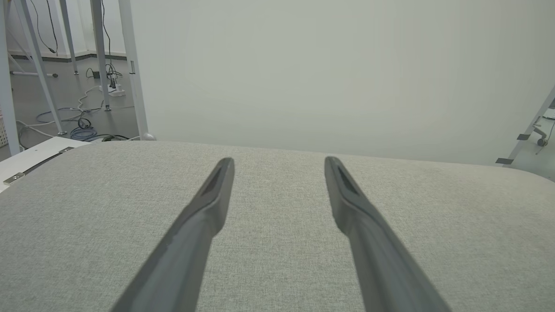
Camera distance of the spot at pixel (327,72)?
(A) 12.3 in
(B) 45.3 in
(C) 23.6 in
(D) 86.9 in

C

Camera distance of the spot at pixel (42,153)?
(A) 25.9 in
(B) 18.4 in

A

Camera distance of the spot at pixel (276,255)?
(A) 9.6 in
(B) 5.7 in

A

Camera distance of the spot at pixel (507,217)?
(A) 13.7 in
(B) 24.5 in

A

